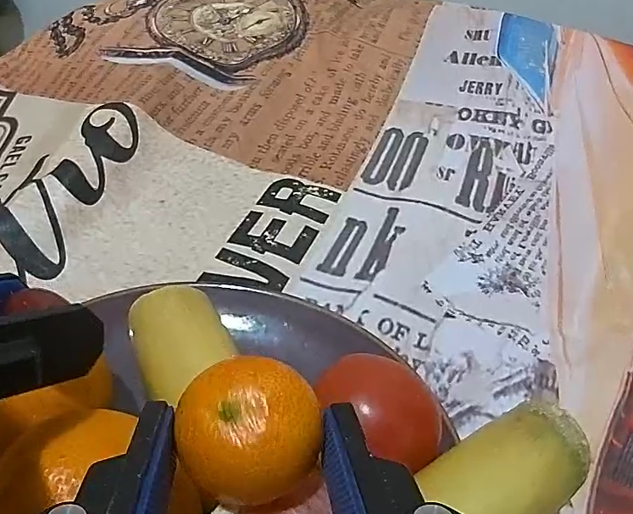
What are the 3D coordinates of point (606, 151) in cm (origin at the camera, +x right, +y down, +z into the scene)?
(17.8, -6.5, 28.0)

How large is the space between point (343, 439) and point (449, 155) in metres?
0.247

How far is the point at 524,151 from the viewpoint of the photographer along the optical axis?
305 millimetres

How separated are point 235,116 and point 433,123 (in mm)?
130

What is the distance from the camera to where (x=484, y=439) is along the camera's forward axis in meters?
0.138

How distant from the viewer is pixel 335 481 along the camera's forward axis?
9.6cm

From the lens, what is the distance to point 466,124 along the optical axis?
1.075ft

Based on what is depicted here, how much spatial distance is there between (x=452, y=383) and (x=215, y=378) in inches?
4.96

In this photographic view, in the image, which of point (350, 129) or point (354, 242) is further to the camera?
point (350, 129)

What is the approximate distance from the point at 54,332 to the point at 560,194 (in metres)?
0.261

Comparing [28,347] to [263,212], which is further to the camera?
[263,212]

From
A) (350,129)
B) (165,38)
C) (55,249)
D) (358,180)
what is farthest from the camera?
(165,38)

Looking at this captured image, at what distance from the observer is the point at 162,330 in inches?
7.00

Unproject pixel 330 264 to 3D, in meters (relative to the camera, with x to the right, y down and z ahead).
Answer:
(0.007, 0.004, 0.259)

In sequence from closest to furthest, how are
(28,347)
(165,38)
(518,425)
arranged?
(28,347) < (518,425) < (165,38)

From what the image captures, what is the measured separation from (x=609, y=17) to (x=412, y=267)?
106.5 centimetres

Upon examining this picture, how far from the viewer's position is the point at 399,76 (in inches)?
14.47

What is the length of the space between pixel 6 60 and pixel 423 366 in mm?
399

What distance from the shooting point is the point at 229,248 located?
0.263 meters

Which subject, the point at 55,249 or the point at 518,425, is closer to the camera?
the point at 518,425

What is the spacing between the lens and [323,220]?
278 mm

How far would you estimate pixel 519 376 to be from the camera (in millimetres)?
198

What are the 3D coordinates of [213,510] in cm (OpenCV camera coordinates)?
(-2.4, 6.1, 11.5)
